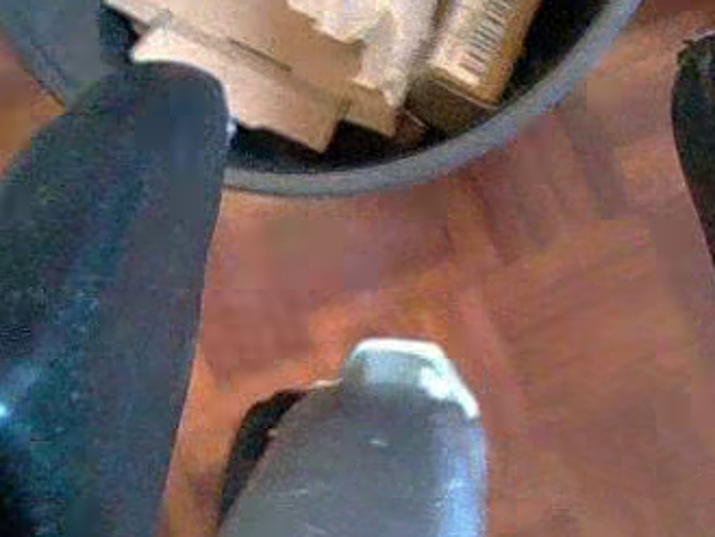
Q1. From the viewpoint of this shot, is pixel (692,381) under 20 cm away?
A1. no

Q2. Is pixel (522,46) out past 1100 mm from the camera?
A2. no

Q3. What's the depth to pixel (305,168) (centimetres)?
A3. 41.3 cm

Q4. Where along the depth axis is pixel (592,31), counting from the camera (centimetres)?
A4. 32.1 cm

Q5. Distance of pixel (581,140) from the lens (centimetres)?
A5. 59.6 cm

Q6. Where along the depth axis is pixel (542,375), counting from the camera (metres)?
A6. 0.619 m

